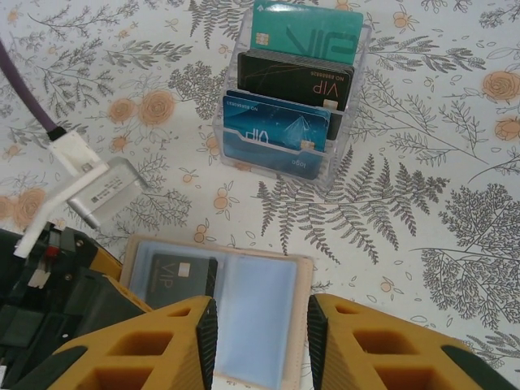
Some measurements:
Do we move right or left to line up with the dark VIP card @ (180, 276)? Answer in JSON.
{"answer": "left"}

find the forward offset of the dark VIP card @ (180, 276) from the fingertips along the approach axis
In centimetres, please. Answer in JSON.
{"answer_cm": 15.0}

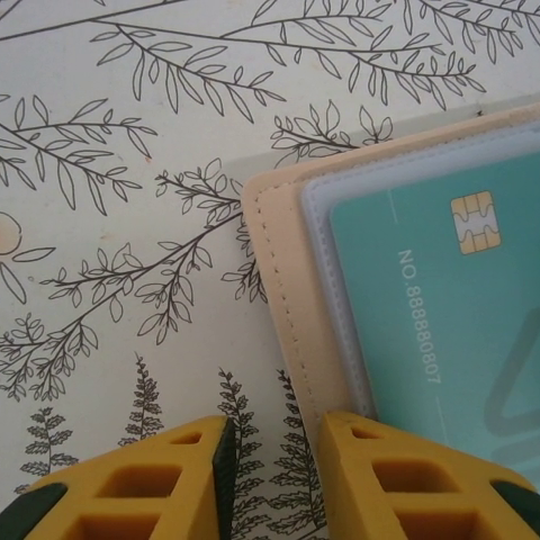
Do we move right or left to line up with the teal card @ (476, 326)? Answer in JSON.
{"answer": "right"}

find the forward offset of the teal card @ (476, 326) from the fingertips along the approach axis
In centimetres, please. Answer in JSON.
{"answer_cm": 0.8}

